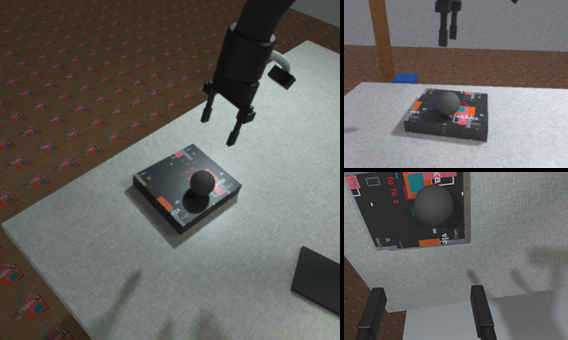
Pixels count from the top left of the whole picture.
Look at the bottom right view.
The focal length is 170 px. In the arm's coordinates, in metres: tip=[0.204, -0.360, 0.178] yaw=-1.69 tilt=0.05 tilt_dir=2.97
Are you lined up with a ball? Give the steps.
Ball: at (433, 204)
Where the gripper would land: (431, 216)
Gap right in the image ~ 0.004 m
Gap up in the image ~ 0.015 m
Image right, in the arm's axes = (cos(yaw), sin(yaw)) = (cos(-1.69), sin(-1.69)) = (-0.119, -0.993)
Image up, in the arm's axes = (-sin(yaw), cos(yaw)) = (0.993, -0.119)
Move = gap right * image right + gap up * image up = 0.004 * (-0.119, -0.993) + 0.015 * (0.993, -0.119) = (0.014, -0.006) m
New position = tip + move = (0.204, -0.360) + (0.014, -0.006) = (0.218, -0.366) m
Length of the move = sqrt(0.014**2 + (-0.006)**2) = 0.015 m
Lined up (within 0.02 m)? 0.015 < 0.02, so yes
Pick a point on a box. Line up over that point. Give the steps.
Box: at (397, 182)
Where the gripper would land: (431, 216)
Gap right in the image ~ -0.050 m
Gap up in the image ~ 0.026 m
Image right, in the arm's axes = (cos(yaw), sin(yaw)) = (cos(-1.69), sin(-1.69)) = (-0.119, -0.993)
Image up, in the arm's axes = (-sin(yaw), cos(yaw)) = (0.993, -0.119)
Move = gap right * image right + gap up * image up = -0.050 * (-0.119, -0.993) + 0.026 * (0.993, -0.119) = (0.032, 0.047) m
New position = tip + move = (0.204, -0.360) + (0.032, 0.047) = (0.236, -0.313) m
Length of the move = sqrt(0.032**2 + 0.047**2) = 0.057 m
Lined up before moving (within 0.02 m)? 0.057 >= 0.02, so no
